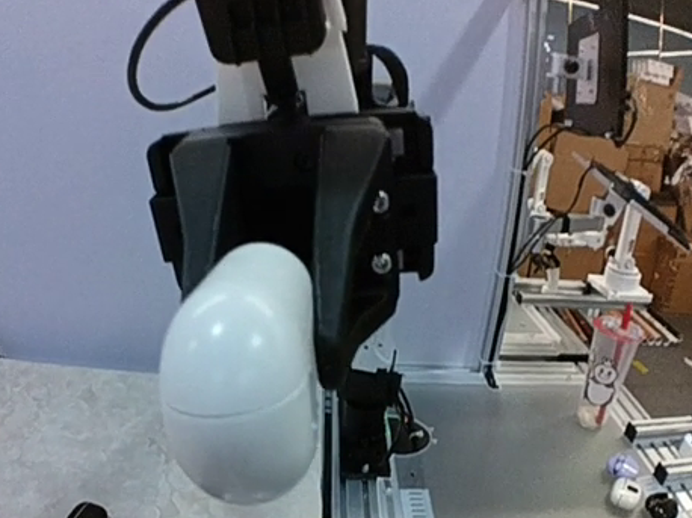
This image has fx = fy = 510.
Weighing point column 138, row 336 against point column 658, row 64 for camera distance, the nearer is point column 138, row 336.
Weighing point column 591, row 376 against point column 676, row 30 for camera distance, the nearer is point column 591, row 376.
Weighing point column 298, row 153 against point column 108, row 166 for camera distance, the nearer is point column 298, row 153.
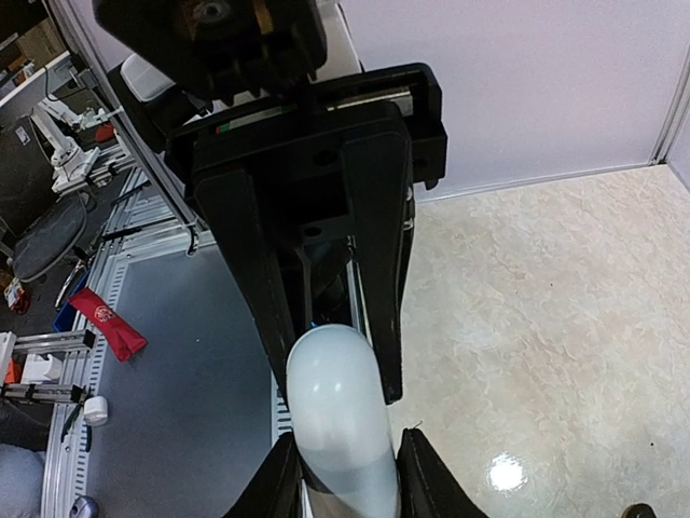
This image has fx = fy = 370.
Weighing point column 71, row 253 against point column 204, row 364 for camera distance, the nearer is point column 204, row 364.
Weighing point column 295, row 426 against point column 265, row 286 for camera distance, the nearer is point column 295, row 426.
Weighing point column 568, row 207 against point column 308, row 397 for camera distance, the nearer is point column 308, row 397.
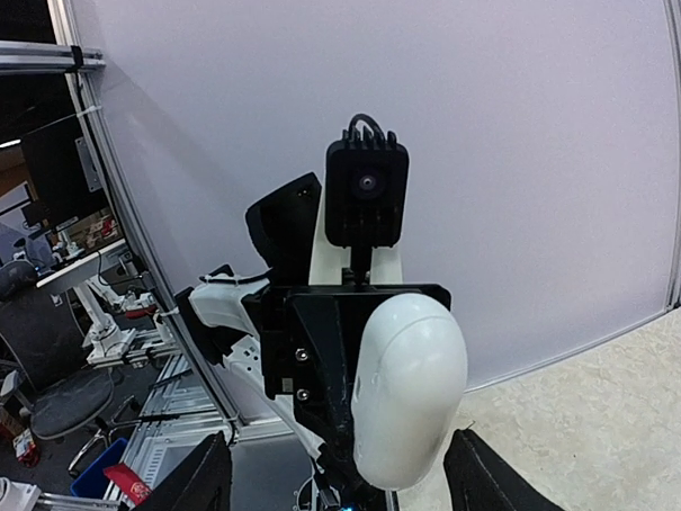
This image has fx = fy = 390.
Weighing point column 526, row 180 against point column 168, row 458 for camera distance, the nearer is point column 526, row 180.
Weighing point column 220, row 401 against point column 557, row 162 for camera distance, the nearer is point column 557, row 162.
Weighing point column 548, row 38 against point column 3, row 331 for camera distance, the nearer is point column 548, row 38.
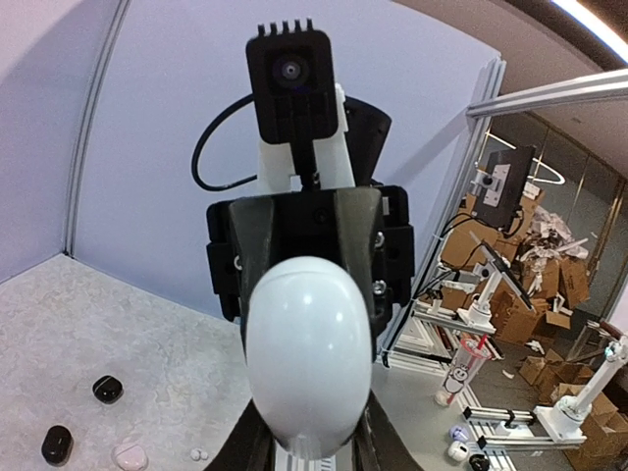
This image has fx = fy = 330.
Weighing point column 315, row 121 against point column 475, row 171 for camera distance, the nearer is point column 315, row 121.
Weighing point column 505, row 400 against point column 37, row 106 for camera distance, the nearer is point column 37, row 106.
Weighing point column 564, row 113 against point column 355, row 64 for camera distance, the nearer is point column 355, row 64.
